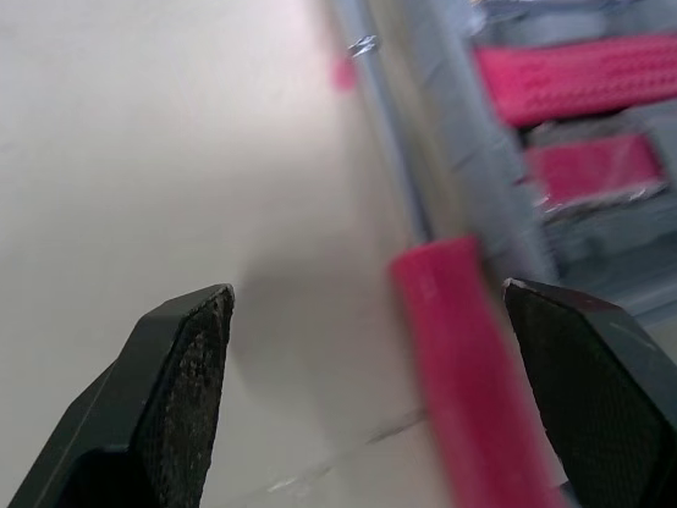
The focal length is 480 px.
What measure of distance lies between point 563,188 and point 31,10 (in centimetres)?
13.0

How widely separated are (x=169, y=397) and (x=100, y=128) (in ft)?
0.22

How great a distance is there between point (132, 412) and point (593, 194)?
116mm

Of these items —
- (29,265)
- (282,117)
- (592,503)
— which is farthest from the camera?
(282,117)

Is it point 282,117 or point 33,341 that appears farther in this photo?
point 282,117

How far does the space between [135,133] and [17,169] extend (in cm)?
2.5

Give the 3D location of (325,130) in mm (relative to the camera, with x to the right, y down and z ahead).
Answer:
(-3, -30, 118)

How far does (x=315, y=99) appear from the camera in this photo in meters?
0.12

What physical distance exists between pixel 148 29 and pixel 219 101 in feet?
0.08

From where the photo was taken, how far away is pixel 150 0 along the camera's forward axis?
112mm

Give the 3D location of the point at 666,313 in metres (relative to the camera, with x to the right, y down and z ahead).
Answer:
(0.083, 0.015, 0.121)

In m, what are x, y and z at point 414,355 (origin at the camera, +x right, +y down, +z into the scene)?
(0.018, 0.024, 0.114)

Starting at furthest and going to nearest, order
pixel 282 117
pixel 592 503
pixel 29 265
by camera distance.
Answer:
1. pixel 282 117
2. pixel 29 265
3. pixel 592 503

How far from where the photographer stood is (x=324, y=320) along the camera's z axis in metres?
0.11

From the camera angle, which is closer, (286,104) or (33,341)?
(33,341)

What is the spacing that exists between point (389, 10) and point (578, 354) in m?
0.10

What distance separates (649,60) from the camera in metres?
0.14

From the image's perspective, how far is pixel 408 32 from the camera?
124mm

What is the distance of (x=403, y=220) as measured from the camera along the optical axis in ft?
0.39

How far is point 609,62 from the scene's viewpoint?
0.428 feet

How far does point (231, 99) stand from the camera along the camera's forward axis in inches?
4.45

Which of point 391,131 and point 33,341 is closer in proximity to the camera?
point 33,341

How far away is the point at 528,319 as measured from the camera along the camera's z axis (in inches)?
3.78
